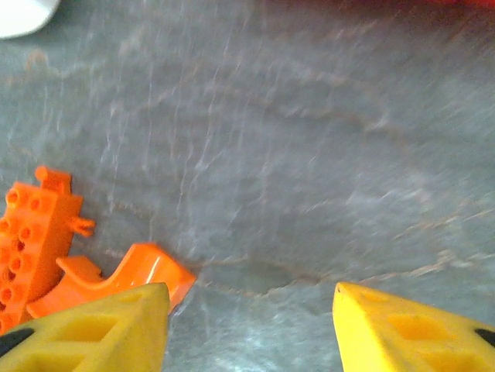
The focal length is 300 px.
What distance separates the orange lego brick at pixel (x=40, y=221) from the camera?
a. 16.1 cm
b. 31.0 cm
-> a
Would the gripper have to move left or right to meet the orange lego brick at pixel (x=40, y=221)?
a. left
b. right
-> a
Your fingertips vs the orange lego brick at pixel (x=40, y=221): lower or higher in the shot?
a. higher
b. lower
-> b
